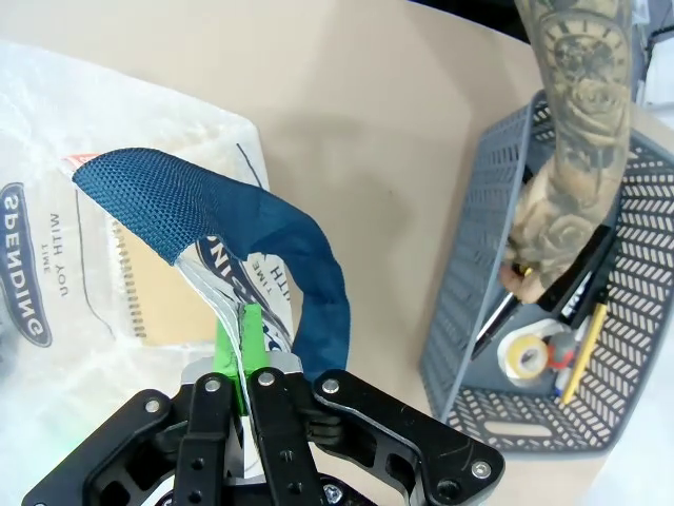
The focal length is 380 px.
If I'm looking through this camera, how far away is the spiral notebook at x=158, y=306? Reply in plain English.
It's 27.1 centimeters away.

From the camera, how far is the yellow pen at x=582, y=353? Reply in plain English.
Its depth is about 32.2 centimeters.

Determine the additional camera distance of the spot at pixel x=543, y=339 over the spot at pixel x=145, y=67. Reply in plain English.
Roughly 7.0 centimeters farther from the camera.

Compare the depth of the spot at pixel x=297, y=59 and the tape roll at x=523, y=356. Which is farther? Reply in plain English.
The tape roll at x=523, y=356 sits farther back.

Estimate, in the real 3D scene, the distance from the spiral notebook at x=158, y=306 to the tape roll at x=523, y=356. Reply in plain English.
32.4 centimeters

